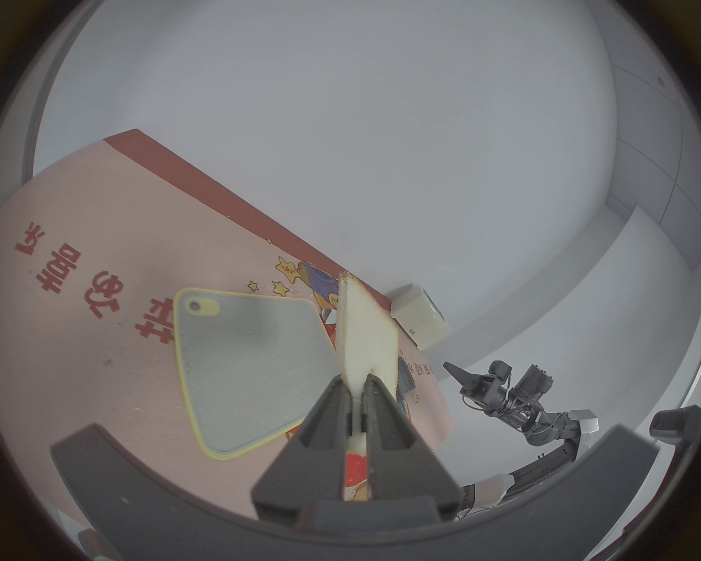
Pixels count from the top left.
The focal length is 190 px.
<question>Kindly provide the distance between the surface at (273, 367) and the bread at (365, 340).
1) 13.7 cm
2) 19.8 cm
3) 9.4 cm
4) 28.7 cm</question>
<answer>2)</answer>
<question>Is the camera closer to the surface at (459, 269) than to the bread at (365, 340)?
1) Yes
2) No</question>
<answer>2)</answer>
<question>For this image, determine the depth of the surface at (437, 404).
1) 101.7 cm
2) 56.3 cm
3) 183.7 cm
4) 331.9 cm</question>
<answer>2)</answer>
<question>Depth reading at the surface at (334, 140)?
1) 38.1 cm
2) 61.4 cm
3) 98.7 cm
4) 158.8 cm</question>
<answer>1)</answer>
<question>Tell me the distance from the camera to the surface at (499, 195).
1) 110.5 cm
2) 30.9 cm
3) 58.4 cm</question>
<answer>3)</answer>
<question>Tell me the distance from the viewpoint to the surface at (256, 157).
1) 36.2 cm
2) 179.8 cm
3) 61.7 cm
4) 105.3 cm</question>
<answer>1)</answer>
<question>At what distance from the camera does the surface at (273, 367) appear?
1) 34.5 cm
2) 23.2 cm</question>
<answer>2)</answer>
